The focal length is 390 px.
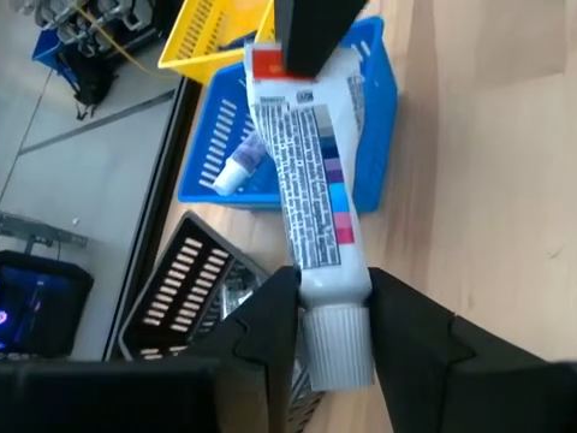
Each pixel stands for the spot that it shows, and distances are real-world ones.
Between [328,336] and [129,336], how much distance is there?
24.4 centimetres

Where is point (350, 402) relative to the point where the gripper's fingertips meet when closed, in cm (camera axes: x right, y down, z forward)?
(2.3, 8.6, 11.1)

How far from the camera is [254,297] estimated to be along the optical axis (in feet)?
0.278

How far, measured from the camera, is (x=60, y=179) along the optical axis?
311.2 centimetres

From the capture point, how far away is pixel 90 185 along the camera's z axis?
2712mm

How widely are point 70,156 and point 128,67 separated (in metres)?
0.849

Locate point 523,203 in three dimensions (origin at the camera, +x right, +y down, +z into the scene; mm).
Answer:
(120, -6, 195)

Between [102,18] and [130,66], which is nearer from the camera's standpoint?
[102,18]

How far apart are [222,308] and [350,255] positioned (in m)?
0.213

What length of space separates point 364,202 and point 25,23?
16.651 feet

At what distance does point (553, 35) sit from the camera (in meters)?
0.213

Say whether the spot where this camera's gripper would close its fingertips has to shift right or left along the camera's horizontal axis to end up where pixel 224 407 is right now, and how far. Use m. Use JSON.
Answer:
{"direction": "left", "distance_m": 0.019}

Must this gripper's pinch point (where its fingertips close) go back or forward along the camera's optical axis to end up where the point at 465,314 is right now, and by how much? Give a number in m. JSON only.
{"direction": "forward", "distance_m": 0.087}

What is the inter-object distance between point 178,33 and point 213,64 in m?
0.090

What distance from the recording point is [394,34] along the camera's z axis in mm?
286

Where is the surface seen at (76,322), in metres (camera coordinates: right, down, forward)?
(-1.185, 0.594, 2.178)

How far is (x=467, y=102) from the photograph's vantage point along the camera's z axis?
0.233m

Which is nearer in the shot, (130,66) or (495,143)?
(495,143)

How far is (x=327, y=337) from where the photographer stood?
0.093 meters

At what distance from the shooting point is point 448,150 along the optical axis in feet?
0.755

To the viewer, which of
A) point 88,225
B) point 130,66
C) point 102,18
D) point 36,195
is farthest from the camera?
point 36,195

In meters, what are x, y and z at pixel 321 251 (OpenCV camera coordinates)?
(0.008, 0.009, 0.097)

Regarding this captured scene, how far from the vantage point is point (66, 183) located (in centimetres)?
299.4

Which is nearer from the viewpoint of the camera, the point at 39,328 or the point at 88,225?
the point at 39,328

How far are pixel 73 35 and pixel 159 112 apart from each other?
134.0 centimetres

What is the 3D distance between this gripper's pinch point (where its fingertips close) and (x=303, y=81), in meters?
0.064

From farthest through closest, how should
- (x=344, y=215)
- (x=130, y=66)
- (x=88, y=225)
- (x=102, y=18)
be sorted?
(x=130, y=66), (x=102, y=18), (x=88, y=225), (x=344, y=215)
